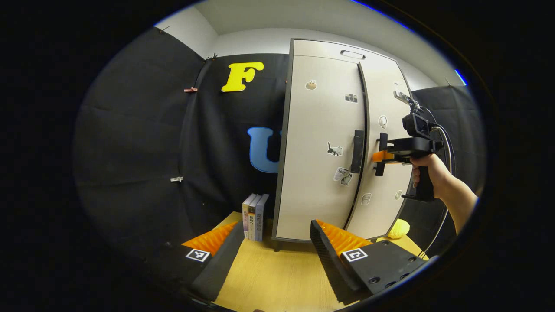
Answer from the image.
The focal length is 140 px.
Find the distance between the shoe cabinet at [321, 143] and the camera. Report lengths in millimetres.
Answer:
415 millimetres
Find the distance between the point at [369, 208] and the camera. Report lengths in millimetres.
Answer:
401 millimetres
Find the distance between the point at [331, 95] and the camera. Report lengths in millimetres.
Answer:
396 millimetres
Find the distance between the point at [226, 78] and the camera. Report lengths in millimetres.
Answer:
838 millimetres
Find the distance between the point at [261, 223] and the camera. Report lengths in millimetres.
Answer:
568 millimetres
Find the distance between the point at [184, 97] and the camera. Report lengths in millimetres.
Answer:
752 millimetres
Find the distance between the point at [190, 220] and the camera. Report lengths in millimetres.
Answer:
835 millimetres
